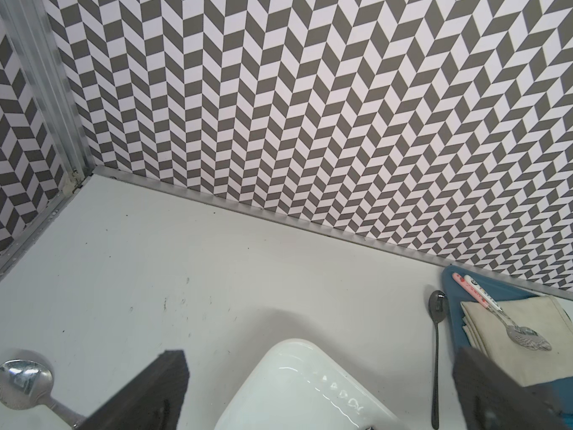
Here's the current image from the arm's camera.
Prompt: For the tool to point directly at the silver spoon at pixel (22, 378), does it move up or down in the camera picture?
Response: down

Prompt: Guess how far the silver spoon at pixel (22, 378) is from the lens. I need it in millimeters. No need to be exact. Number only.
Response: 307

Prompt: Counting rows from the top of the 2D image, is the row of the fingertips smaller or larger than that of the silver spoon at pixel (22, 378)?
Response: smaller

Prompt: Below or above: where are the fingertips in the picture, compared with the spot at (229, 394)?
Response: above

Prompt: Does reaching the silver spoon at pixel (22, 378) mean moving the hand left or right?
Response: left

